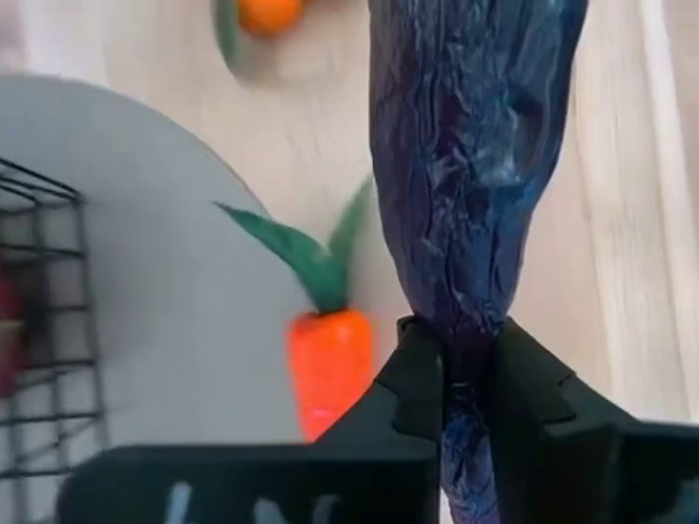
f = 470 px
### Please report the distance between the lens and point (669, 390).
around 200 mm

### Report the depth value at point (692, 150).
around 201 mm

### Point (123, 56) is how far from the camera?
around 261 mm

